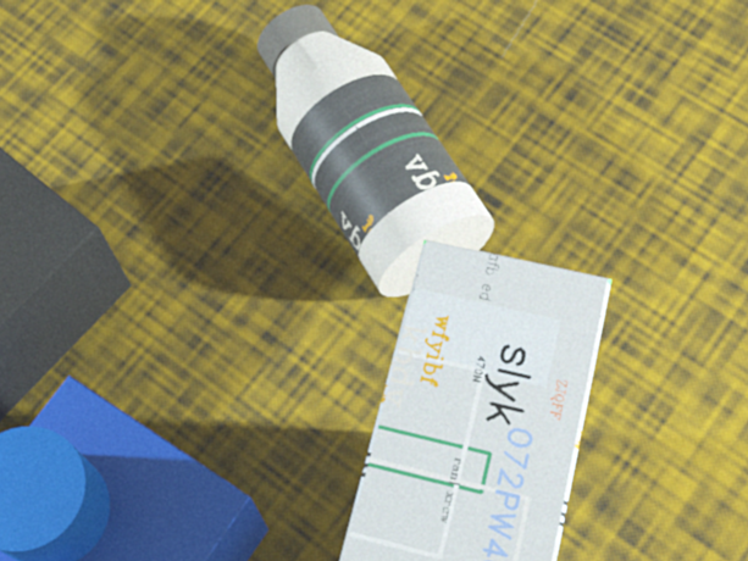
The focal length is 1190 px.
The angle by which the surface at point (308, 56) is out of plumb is 61°.
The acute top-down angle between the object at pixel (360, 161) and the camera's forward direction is 26°.
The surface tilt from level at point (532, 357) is 0°.
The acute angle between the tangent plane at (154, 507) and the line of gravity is 90°.
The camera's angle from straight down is 23°.
